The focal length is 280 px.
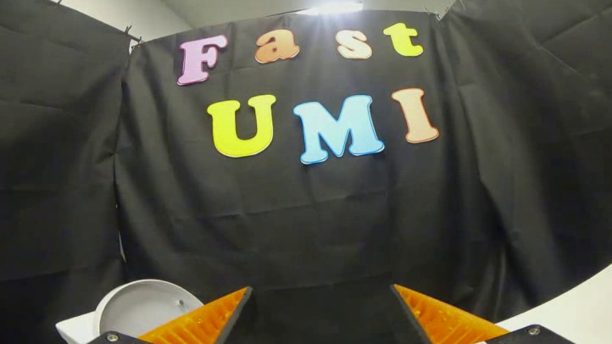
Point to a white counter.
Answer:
[611, 316]

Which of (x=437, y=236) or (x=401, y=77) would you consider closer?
(x=437, y=236)

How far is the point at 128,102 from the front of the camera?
1.246 m

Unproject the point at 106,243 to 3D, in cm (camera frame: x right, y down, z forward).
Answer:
(-88.4, 35.2, 95.0)

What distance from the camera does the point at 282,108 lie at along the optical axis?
124.8cm

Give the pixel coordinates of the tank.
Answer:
(75, 330)

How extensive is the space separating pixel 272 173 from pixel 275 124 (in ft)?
0.839

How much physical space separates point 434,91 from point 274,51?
874 millimetres

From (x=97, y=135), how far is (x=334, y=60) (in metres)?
1.277

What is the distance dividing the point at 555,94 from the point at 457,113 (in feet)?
1.823

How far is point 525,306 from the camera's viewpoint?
26.55 inches

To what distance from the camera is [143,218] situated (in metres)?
1.086

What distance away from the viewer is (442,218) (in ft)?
3.519

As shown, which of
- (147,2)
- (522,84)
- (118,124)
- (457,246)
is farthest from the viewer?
(147,2)

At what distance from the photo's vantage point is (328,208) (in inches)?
43.19

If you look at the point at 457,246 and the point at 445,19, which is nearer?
the point at 457,246

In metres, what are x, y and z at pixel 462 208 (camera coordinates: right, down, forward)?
(0.678, 0.185, 1.065)

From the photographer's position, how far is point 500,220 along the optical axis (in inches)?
33.68

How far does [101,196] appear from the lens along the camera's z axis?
3.318 ft
